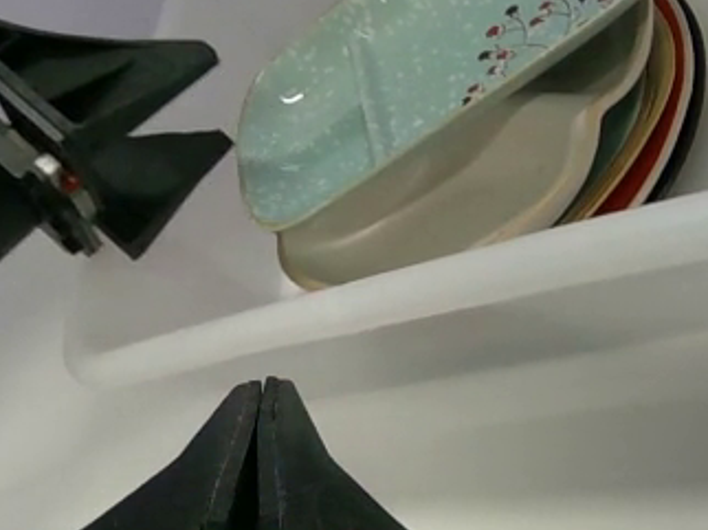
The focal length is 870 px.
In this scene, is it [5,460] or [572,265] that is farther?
[5,460]

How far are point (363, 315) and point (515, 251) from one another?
0.204 feet

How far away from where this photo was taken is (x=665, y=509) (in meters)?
0.330

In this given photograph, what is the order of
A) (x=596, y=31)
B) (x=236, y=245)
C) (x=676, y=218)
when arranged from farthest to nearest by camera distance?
(x=236, y=245), (x=596, y=31), (x=676, y=218)

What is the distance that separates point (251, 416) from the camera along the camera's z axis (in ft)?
0.410

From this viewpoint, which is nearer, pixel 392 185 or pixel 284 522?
pixel 284 522

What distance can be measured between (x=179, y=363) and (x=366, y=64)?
0.549 feet

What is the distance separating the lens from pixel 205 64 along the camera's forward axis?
375 mm

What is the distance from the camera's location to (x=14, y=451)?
0.669 metres

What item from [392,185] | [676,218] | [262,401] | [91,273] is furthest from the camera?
[91,273]

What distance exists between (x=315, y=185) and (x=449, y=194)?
62 millimetres

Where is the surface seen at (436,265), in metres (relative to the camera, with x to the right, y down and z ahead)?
(0.028, 0.000, 0.300)

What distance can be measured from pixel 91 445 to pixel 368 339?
0.860 ft

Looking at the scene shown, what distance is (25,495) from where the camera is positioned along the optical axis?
2.070ft

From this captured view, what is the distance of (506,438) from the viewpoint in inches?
15.34

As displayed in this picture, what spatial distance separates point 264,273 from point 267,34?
0.165 meters

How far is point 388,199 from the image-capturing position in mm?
400

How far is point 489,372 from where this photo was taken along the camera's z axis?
41.0 centimetres

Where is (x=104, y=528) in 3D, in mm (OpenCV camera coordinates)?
(-25, 26, 84)

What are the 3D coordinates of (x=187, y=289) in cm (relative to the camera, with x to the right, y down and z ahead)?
(-9.4, 1.4, 48.4)

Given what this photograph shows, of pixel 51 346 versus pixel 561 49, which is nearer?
pixel 561 49

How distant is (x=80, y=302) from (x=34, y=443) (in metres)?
0.266

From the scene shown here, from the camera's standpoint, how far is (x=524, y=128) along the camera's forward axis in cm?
35.4
